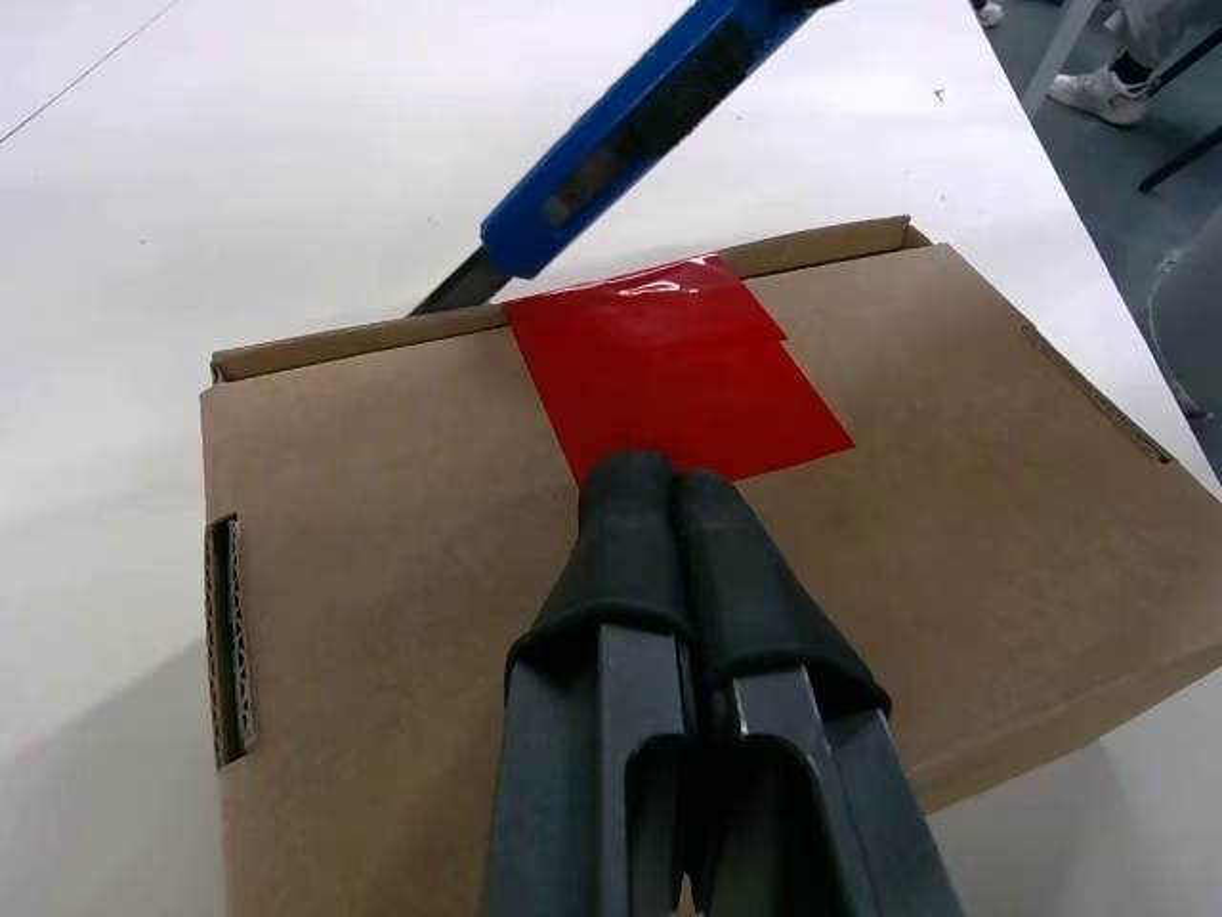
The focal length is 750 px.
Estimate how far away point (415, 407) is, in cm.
12.9
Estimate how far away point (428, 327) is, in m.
0.14
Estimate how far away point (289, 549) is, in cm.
11.0
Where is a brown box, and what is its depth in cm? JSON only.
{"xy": [1007, 549], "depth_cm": 11.4}
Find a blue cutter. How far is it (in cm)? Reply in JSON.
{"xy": [718, 39], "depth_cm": 11.6}
